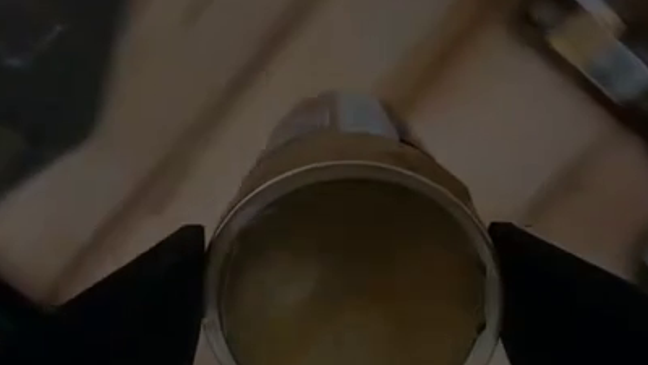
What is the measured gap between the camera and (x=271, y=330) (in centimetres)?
10.4

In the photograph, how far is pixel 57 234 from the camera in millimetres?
300

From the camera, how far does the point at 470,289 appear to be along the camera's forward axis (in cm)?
10.0

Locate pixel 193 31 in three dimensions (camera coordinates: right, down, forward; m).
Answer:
(-0.065, -0.075, 0.255)

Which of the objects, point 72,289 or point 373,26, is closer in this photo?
point 373,26

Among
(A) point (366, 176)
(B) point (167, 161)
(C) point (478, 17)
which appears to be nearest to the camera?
(A) point (366, 176)

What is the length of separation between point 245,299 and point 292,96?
0.554 feet

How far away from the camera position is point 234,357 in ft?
0.336

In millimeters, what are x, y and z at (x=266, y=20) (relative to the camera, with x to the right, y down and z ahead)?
(-28, -78, 249)

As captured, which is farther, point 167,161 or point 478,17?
point 167,161

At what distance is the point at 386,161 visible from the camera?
97 mm

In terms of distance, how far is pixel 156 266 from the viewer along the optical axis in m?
0.082

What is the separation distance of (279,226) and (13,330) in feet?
0.930

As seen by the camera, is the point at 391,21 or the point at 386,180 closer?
the point at 386,180

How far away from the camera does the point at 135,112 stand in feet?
0.891

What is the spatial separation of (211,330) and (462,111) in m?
0.184

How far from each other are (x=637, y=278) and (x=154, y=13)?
26.8 cm

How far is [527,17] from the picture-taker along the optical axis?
0.753ft

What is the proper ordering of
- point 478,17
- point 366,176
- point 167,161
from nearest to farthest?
point 366,176 → point 478,17 → point 167,161

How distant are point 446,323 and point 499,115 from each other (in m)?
0.168

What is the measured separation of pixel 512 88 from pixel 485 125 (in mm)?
21

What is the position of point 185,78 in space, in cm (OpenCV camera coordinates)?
(-7.1, -5.3, 26.2)

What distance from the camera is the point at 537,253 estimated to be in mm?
91
